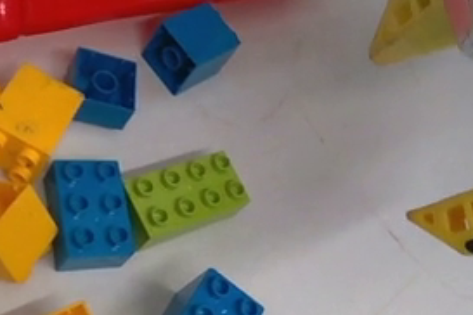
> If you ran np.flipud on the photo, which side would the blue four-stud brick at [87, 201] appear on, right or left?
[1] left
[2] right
1
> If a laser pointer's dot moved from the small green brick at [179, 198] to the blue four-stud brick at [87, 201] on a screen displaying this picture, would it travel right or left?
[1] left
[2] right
1
